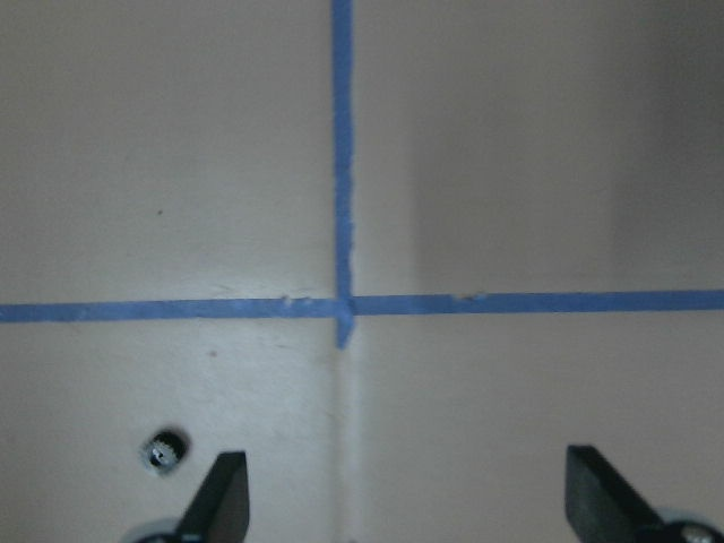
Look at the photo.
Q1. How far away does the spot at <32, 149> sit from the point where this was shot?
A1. 11 in.

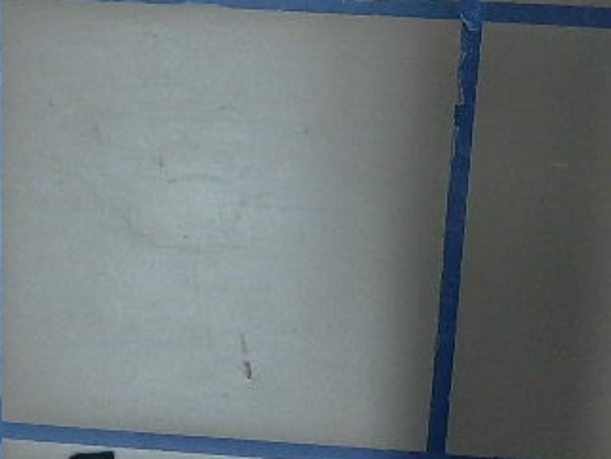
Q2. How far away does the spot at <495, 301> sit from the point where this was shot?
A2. 18 in.

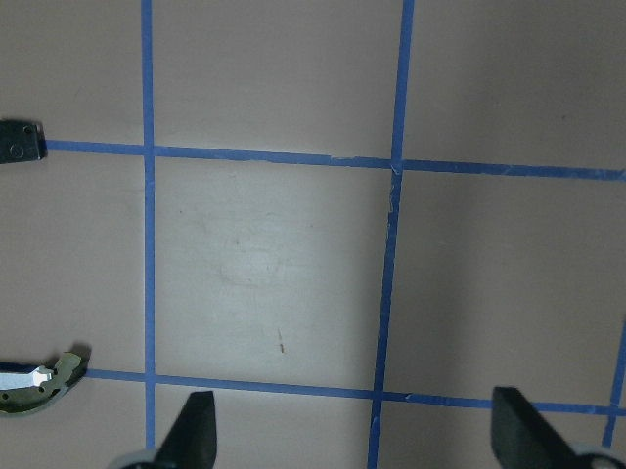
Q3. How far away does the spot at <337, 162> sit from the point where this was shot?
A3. 17 in.

